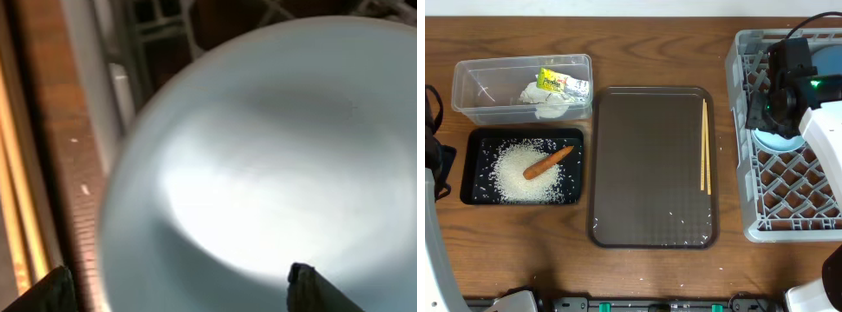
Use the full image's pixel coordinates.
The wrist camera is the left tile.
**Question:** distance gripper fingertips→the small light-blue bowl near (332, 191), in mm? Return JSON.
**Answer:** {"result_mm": 75}

